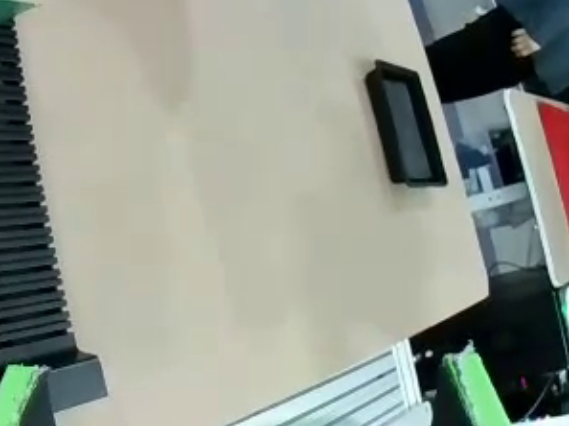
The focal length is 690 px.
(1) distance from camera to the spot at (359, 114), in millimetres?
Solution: Around 944 mm
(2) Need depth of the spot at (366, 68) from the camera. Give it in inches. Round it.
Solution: Around 39 in
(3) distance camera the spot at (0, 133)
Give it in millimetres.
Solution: Around 466 mm
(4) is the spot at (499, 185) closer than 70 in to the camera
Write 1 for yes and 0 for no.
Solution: 0
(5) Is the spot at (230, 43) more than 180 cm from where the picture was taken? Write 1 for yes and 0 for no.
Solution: 0
